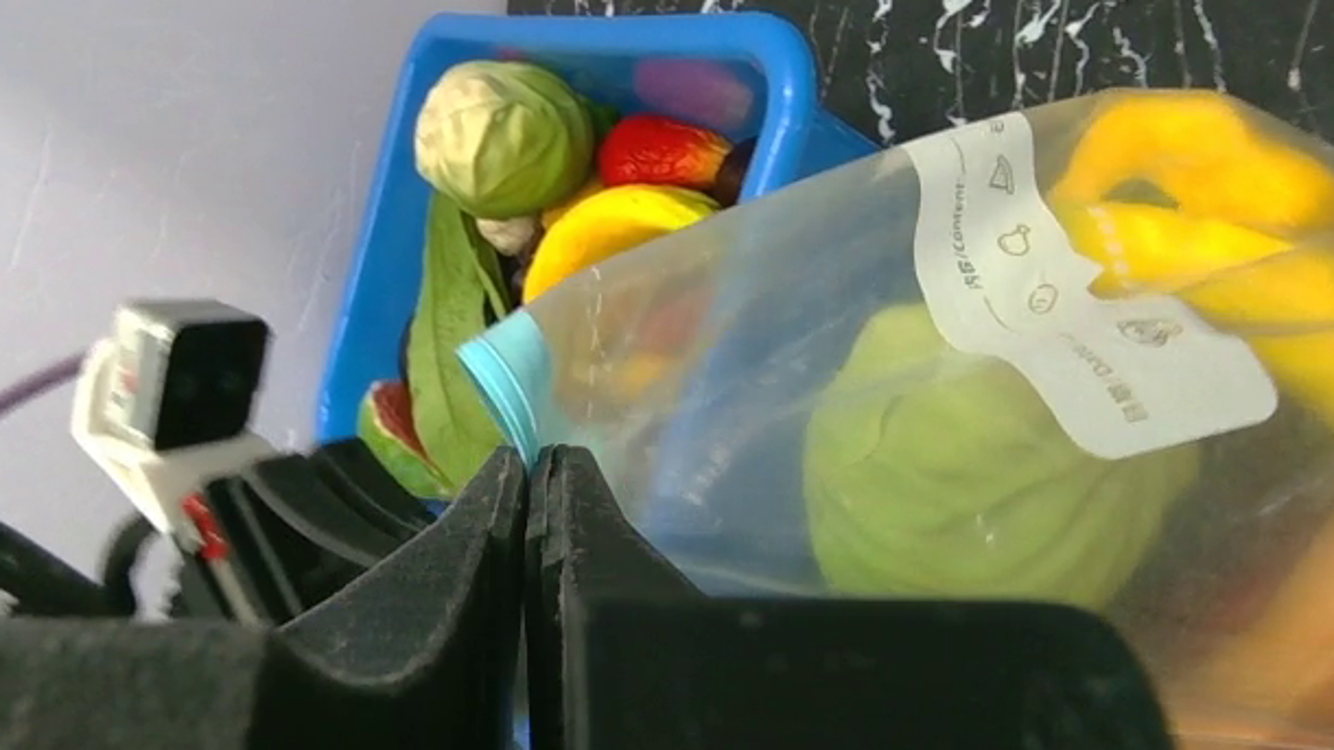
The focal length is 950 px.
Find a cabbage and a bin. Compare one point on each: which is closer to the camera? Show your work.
Cabbage: at (504, 119), depth ≈ 49.5 cm
Bin: at (716, 68), depth ≈ 38.1 cm
Comparison: 38.1 < 49.5
Closer: bin
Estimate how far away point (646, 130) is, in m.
0.526
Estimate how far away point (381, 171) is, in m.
0.643
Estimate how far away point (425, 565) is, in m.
0.098
